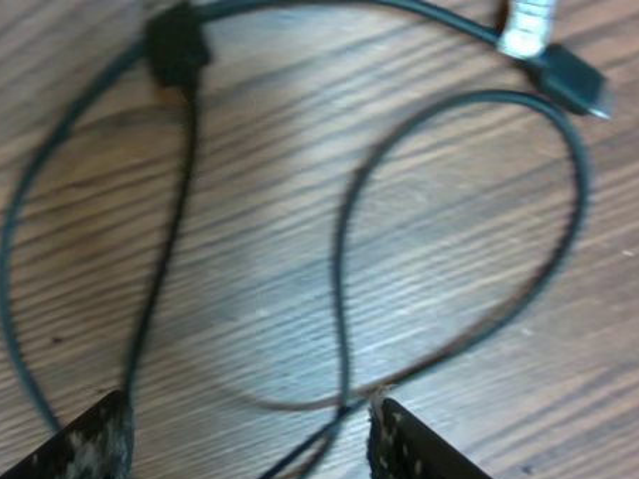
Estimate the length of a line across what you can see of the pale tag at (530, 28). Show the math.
Real span ≈ 1.2 cm
Edge pixels: (506, 23), (549, 32)
Span in the image = √((549 - 506)² + (32 - 23)²) = 44 px
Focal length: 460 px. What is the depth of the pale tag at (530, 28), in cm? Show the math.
Depth = focal length · real span / span in the image = 460 · 1.2 / 44 = 12.5 cm
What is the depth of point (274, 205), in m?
0.146
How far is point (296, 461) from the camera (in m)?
0.185
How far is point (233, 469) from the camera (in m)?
0.185
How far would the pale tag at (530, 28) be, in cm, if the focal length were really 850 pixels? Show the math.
Depth = focal length · real span / span in the image = 850 · 1.2 / 44 = 23.2 cm
